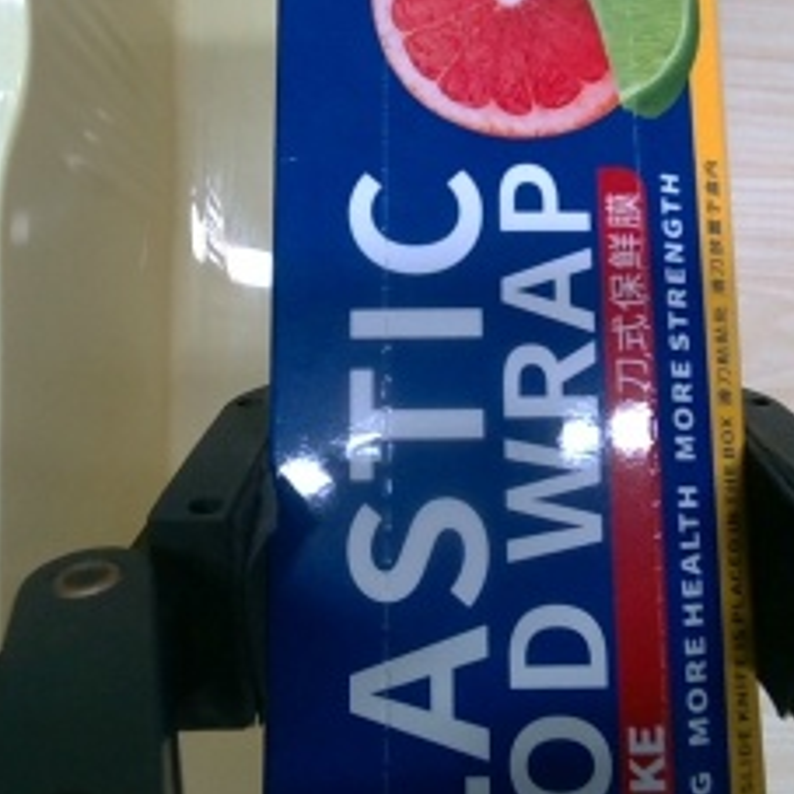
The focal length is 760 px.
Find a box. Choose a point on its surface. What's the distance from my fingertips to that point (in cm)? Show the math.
Where the fingertips would meet: pixel (488, 439), depth ≈ 11.4 cm
Box: pixel (512, 624), depth ≈ 8.2 cm
Ahead = object depth - fingertip depth = 8.2 - 11.4 = -3.2 cm
Right of the fingertips ≈ 0.0 cm
Down from the fingertips ≈ 1.8 cm
Straight-line distance = sqrt(ahead^2 + right^2 + down^2) = sqrt((-3.2)^2 + 0.0^2 + 1.8^2) = 3.7 cm
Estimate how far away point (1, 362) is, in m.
0.158
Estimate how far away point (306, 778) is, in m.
0.079
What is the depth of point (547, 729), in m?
0.080
